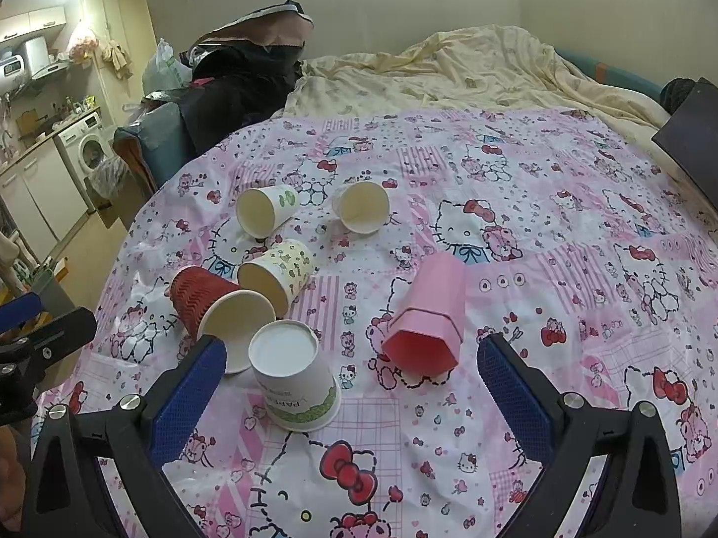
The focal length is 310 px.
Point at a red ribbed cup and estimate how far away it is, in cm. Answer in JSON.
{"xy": [196, 288], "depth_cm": 27.5}
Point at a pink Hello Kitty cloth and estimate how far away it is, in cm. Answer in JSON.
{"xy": [491, 180], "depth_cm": 46.7}
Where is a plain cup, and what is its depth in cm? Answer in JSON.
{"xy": [301, 391], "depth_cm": 19.6}
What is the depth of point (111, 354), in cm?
28.3
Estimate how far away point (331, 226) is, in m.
0.449
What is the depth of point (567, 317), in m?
0.258
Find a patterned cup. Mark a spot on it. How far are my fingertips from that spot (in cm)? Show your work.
Where the fingertips would meet: at (353, 334), depth: about 12.9 cm
Patterned cup: at (282, 272), depth: about 30.5 cm
Ahead = object depth - fingertip depth = 30.5 - 12.9 = 17.6 cm
Right of the fingertips: about -7.1 cm
Down from the fingertips: about -1.4 cm
Total distance = sqrt(ahead^2 + right^2 + down^2) = sqrt(17.6^2 + (-7.1)^2 + (-1.4)^2) = 19.0 cm
